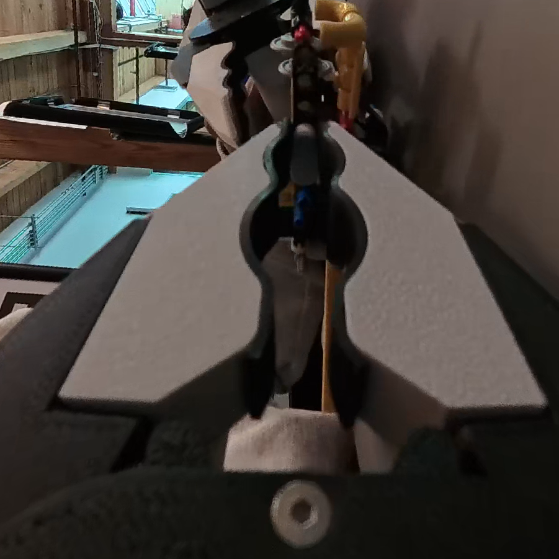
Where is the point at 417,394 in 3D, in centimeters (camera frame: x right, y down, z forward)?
(1.8, 1.4, 6.9)

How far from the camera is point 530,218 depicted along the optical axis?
0.098 metres

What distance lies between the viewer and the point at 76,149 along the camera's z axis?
2030 millimetres

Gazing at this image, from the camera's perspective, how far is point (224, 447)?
115mm

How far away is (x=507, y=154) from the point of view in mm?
107

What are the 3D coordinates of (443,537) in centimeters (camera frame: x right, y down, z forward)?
(1.6, 2.4, 5.4)

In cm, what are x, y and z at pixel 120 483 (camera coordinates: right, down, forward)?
(-1.6, 2.0, 5.9)

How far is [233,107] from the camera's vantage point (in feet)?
0.632

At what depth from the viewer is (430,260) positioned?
0.086 metres

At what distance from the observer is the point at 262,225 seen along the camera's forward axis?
4.00 inches

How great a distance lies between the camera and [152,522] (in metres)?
0.057

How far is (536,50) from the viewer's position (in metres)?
0.092
